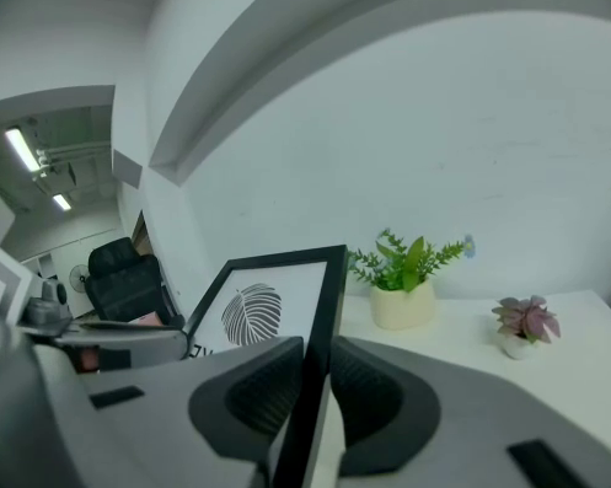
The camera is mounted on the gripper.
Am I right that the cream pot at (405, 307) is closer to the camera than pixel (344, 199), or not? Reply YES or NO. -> YES
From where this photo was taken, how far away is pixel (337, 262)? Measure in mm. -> About 150 mm
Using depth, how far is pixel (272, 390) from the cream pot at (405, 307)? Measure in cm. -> About 28.3 cm
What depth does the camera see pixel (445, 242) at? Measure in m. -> About 0.314 m
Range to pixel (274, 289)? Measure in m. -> About 0.154 m
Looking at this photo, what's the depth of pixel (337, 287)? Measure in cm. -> About 13.7 cm
